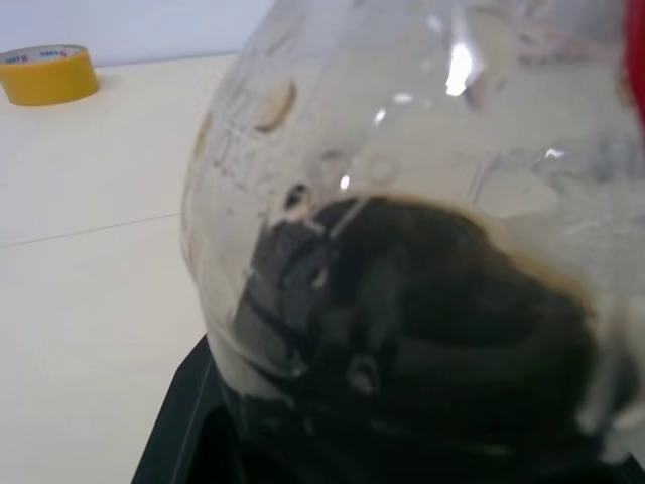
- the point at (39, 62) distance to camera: 40 cm.
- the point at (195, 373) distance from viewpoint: 7 cm.
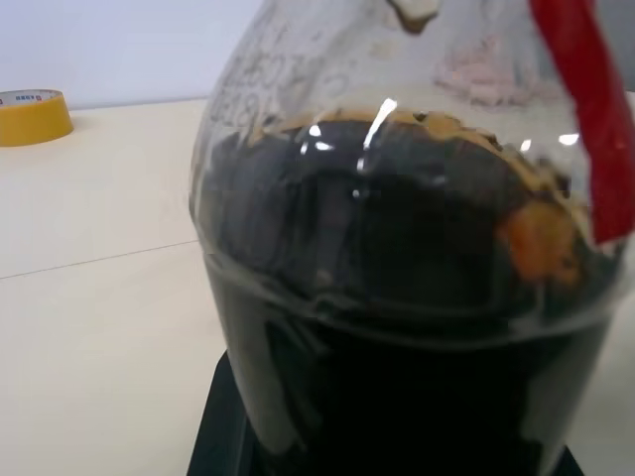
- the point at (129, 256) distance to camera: 23 cm.
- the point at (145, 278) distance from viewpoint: 21 cm.
